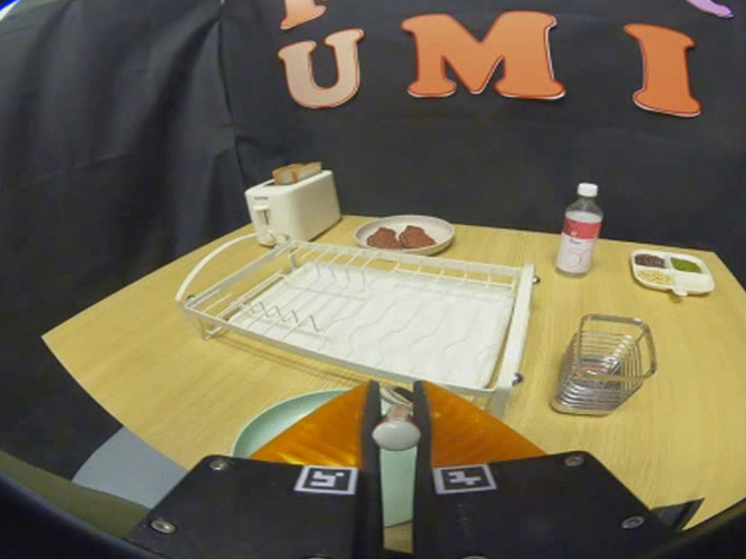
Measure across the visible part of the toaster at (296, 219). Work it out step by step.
Physical span ≈ 13.1 cm
Opposite edges: (289, 184), (300, 240)
Apparent span = √((300 − 289)² + (240 − 184)²) = 57 px
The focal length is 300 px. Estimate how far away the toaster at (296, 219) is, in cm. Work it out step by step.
Depth = focal length × physical span ÷ apparent span = 300 × 13.1 ÷ 57 = 68.9 cm
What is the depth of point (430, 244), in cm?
62.8
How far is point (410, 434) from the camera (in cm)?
9.0
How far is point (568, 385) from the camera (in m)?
0.258
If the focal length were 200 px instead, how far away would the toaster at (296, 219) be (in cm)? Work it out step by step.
Depth = focal length × physical span ÷ apparent span = 200 × 13.1 ÷ 57 = 46.0 cm
